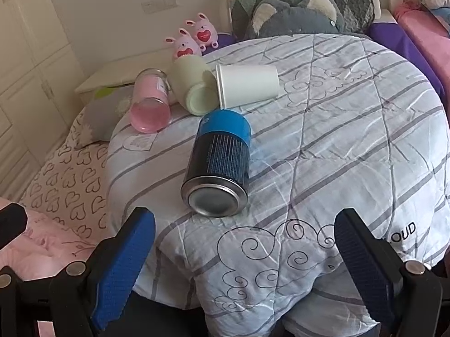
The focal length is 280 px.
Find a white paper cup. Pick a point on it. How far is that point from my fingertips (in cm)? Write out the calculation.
Where the fingertips would meet: pixel (245, 217), depth ≈ 12.9 cm
White paper cup: pixel (242, 83), depth ≈ 41.0 cm
Ahead = object depth - fingertip depth = 41.0 - 12.9 = 28.1 cm
Right of the fingertips ≈ -0.3 cm
Down from the fingertips ≈ -12.0 cm
Total distance = √(ahead² + right² + down²) = √(28.1² + (-0.3)² + (-12.0)²) = 30.6 cm
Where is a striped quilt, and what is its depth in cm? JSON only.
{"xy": [355, 132], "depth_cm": 32.9}
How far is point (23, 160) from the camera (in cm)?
150.7
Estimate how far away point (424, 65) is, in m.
0.691
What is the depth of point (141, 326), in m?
0.375
